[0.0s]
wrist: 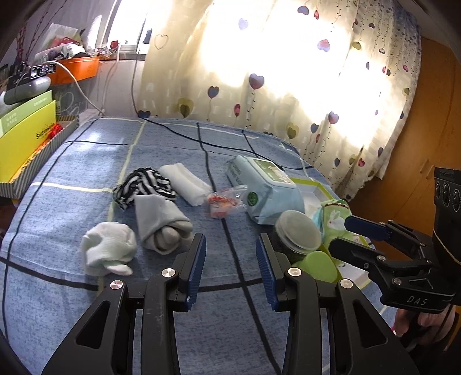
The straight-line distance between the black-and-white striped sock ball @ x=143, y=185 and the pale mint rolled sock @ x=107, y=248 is 9.4 centimetres.
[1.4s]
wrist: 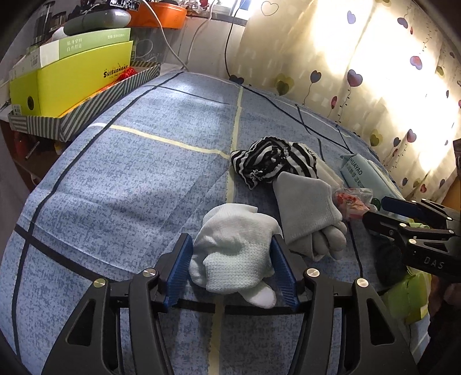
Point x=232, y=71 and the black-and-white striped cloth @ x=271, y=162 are 43.1 centimetres apart.
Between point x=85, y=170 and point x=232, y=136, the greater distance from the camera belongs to point x=232, y=136.
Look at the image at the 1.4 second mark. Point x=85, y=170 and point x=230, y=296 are 16.4 centimetres apart.
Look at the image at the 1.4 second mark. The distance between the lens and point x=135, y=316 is 4.7 centimetres.
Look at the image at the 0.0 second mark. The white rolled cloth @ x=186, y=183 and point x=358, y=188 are 105.5 centimetres apart.
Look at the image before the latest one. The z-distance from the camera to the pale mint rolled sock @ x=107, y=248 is 13.4 centimetres.
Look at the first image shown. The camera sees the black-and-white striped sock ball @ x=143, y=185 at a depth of 20.3 centimetres.
